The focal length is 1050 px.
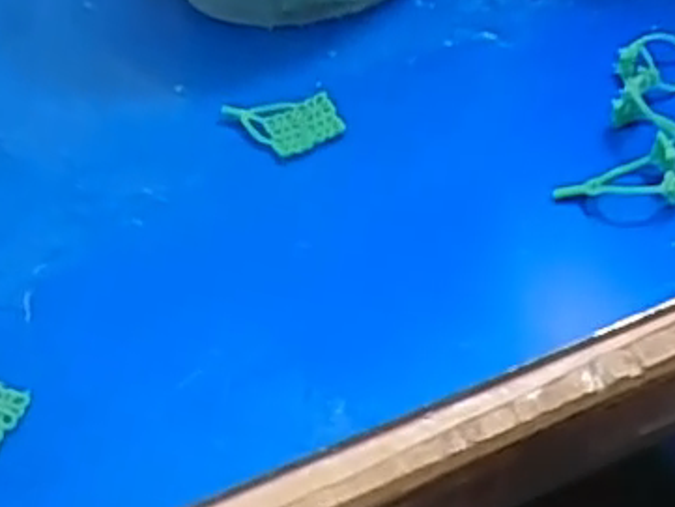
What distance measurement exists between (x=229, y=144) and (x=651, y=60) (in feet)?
0.469

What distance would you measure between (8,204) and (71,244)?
0.133 feet

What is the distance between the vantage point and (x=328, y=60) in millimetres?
392

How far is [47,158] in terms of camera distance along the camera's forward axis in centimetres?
38.1

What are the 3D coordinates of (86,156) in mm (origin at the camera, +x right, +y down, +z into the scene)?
(-91, -35, 376)

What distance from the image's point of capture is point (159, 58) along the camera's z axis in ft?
1.345

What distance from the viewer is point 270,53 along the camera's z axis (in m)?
0.407

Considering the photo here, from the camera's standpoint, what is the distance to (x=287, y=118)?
37.1 centimetres

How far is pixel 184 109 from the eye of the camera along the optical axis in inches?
15.20

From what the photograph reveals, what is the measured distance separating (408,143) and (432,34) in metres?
0.052

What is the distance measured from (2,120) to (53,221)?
0.073 meters

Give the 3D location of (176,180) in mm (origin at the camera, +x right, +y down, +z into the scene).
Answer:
(-55, -25, 359)

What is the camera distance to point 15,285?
1.095 ft

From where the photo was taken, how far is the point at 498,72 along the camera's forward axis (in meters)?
0.390

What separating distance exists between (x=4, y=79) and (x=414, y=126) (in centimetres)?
16.9

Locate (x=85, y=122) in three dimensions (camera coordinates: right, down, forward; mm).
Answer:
(-95, -49, 391)

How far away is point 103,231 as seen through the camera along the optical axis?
1.134 ft
